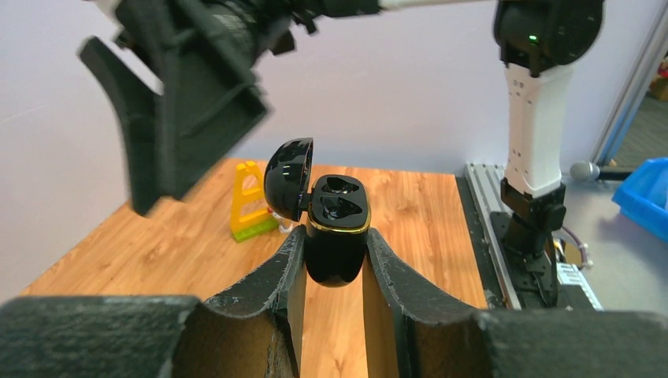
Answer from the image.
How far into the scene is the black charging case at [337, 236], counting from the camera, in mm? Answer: In camera coordinates, the black charging case at [337, 236] has a depth of 113 millimeters.
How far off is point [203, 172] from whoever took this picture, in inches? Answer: Point [203, 172] appears at a camera distance of 7.9 inches.
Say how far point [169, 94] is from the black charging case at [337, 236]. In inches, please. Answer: The straight-line distance between point [169, 94] and the black charging case at [337, 236] is 5.5 inches.
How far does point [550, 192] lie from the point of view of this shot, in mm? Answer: From the viewpoint of this photo, point [550, 192] is 500 millimeters away.
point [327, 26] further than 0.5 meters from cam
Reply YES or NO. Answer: YES
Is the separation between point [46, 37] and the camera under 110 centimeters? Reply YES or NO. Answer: YES
